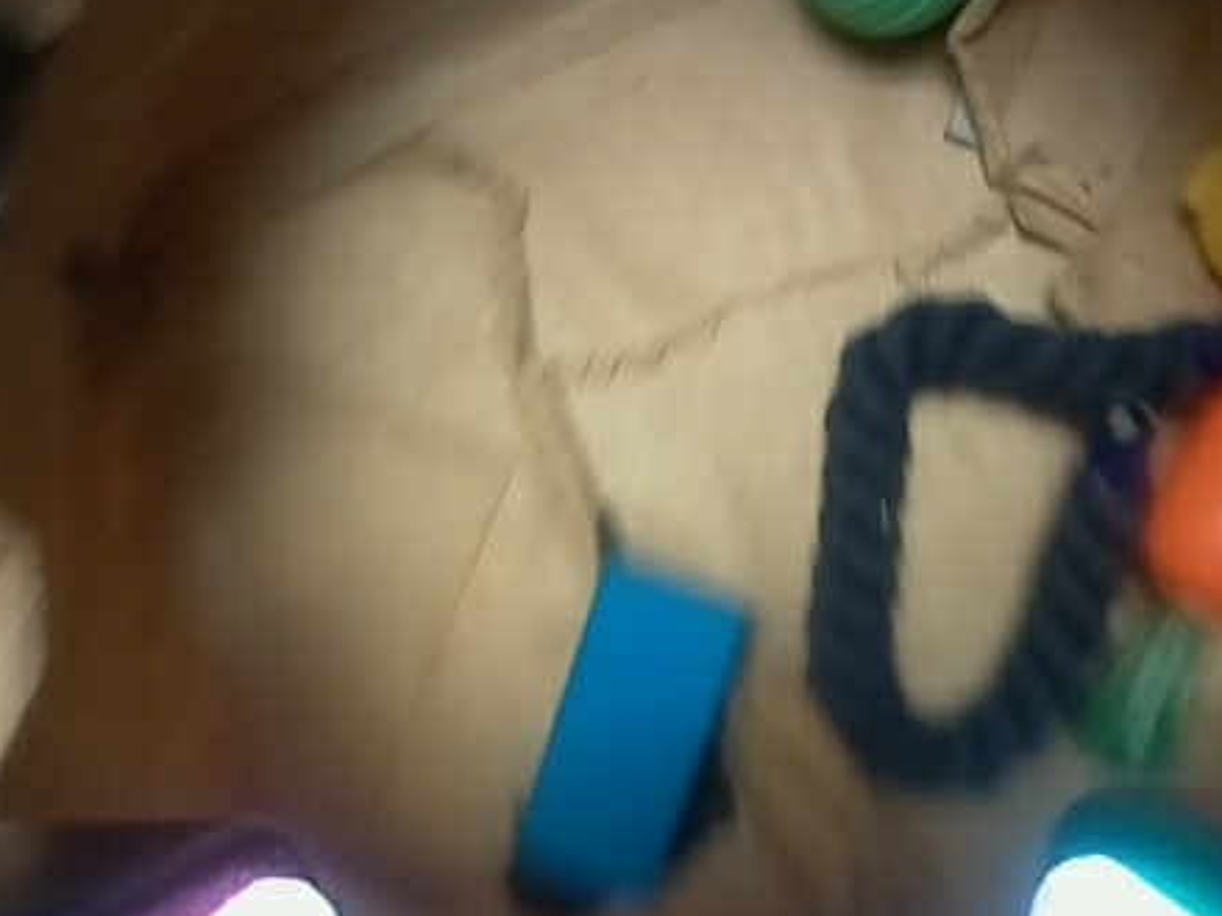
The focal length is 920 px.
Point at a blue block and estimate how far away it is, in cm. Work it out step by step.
Location: (658, 655)
Endpoints: (554, 719), (703, 767)
Size in pixels = sqrt((703 - 554)^2 + (767 - 719)^2) = 157 px
Actual size ≈ 3.0 cm
Distance = focal length * actual size / size in pixels = 920 * 3.0 / 157 = 17.6 cm
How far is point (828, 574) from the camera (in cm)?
18.0
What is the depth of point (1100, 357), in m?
0.16
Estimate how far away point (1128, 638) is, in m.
0.17
